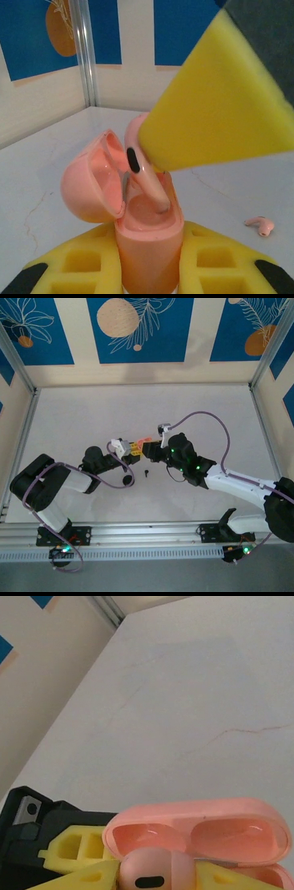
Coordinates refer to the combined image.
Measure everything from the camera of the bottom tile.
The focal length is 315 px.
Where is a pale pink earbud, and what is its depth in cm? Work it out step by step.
Position in the image: (149, 880)
Edges: (119, 880), (194, 880)
Span in the image = 194 - 119 = 75 px
Real span ≈ 2.0 cm
Distance = focal length * real span / span in the image = 315 * 2.0 / 75 = 8.4 cm
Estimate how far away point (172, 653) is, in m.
0.52
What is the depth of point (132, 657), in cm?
59.7
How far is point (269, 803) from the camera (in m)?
0.29
